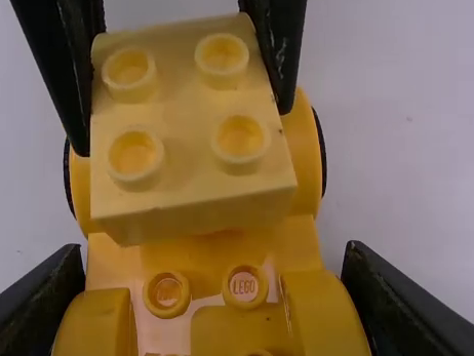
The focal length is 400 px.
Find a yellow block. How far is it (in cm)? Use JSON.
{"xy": [192, 159], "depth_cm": 7.2}
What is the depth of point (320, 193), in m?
0.090
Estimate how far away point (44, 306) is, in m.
0.073
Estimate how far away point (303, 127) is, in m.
0.089
